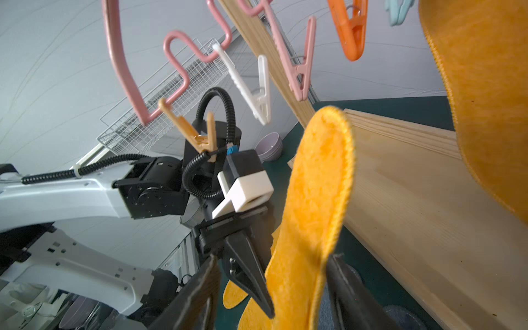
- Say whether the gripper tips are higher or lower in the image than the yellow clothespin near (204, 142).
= lower
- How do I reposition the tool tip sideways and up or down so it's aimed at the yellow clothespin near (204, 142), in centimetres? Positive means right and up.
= (-7.8, +1.0)
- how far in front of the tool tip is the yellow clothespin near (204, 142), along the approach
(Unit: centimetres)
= 14.0
